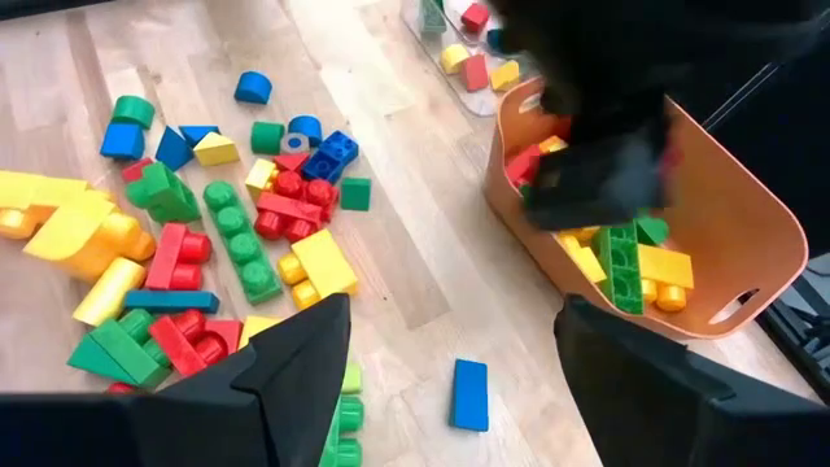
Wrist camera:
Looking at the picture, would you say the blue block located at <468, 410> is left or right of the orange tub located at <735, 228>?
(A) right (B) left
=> B
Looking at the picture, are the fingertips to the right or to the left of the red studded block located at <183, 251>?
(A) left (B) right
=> B
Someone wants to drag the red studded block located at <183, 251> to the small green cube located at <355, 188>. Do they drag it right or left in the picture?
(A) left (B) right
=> B
